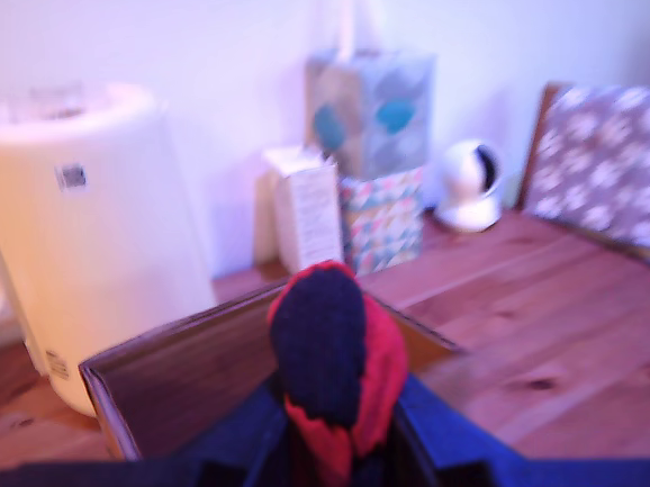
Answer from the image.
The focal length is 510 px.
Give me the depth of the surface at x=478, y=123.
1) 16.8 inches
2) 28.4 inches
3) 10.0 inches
2
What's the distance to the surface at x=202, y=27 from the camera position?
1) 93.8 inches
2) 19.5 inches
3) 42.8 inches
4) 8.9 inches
2
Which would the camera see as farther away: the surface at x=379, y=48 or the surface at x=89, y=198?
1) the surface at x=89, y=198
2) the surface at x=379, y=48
2
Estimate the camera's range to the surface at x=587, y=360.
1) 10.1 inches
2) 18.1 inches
2
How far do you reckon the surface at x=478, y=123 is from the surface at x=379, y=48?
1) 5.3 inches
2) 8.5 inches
2
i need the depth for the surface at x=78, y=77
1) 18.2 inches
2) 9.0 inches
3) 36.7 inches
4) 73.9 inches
1
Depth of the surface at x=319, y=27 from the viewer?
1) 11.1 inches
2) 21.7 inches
2
